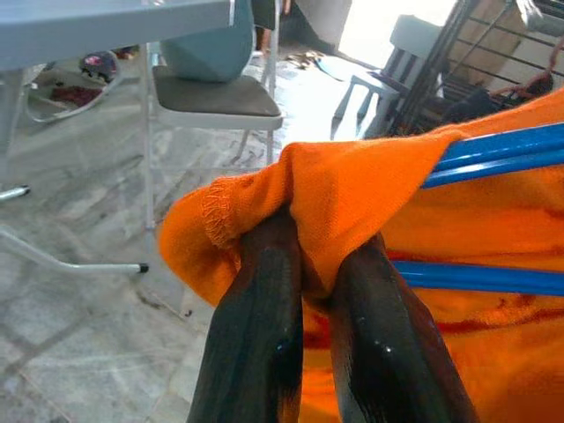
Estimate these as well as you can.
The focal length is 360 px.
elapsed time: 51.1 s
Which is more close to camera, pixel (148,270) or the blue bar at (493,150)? the blue bar at (493,150)
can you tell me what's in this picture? a gripper with dark fingers pinches a piece of orange cloth near some blue bars, with chairs, a table and a metal rack on a grey tiled floor behind it.
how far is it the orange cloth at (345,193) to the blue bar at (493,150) roughly 1.7 inches
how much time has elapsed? 51.1 s
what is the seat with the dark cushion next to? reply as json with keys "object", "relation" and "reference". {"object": "chair with dark seat", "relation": "next to", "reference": "table"}
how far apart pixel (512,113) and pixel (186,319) roughly 36.7 inches
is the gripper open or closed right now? closed on some fabric
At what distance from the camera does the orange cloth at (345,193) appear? roughly 2.8 inches
